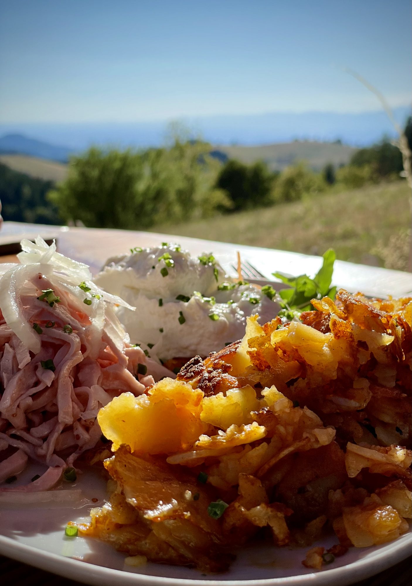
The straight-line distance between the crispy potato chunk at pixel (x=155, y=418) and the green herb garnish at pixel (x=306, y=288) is 0.19 meters.
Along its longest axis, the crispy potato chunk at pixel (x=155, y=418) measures 0.04 meters.
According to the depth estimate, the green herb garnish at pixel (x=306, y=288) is 0.48 meters from the camera.
